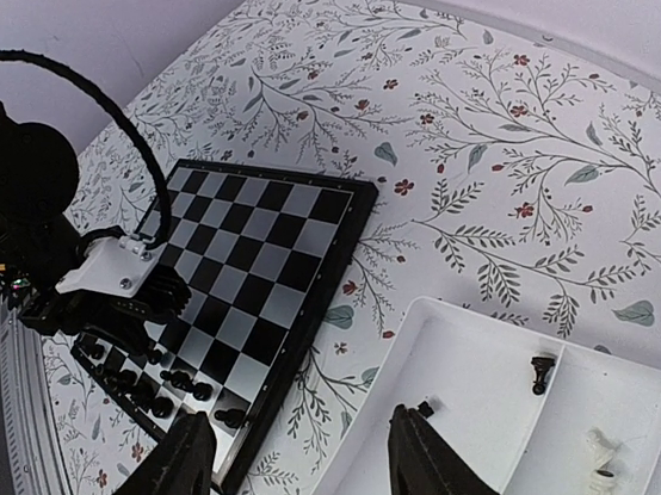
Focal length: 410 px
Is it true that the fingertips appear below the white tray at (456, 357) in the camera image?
yes

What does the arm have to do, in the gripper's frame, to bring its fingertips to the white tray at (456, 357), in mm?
109 mm right, then 101 mm down, then 124 mm forward

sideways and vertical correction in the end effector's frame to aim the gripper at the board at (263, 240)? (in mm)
27 mm left, then 83 mm down

